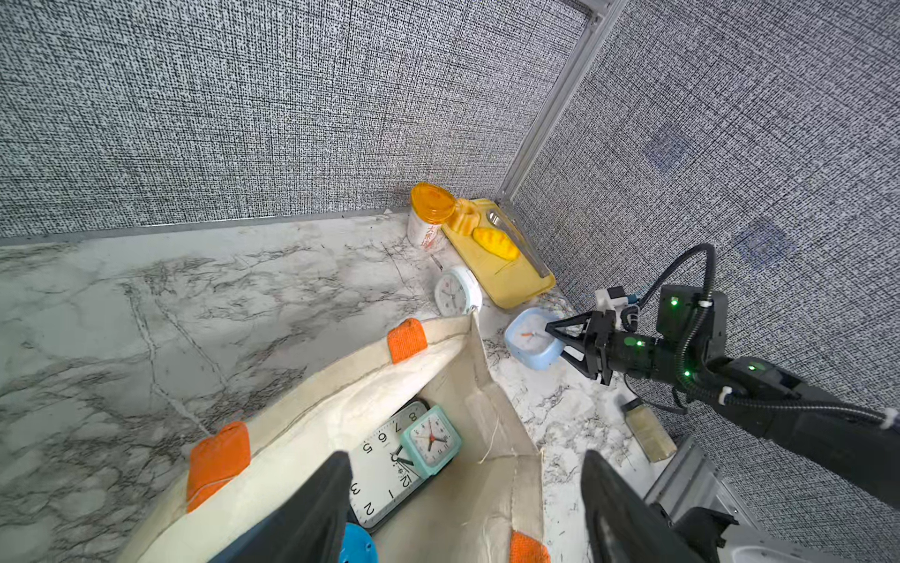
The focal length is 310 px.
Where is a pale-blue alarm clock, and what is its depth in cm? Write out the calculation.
Position in the image: (530, 339)
Edge pixels: (517, 316), (557, 359)
Apparent size = √((557 - 517)² + (359 - 316)²) = 59 px
Actual size ≈ 9.2 cm
Depth = focal length · actual size / apparent size = 310 · 9.2 / 59 = 48.3 cm
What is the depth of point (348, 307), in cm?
53.3
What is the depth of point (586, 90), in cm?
70.8
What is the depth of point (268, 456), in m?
0.234
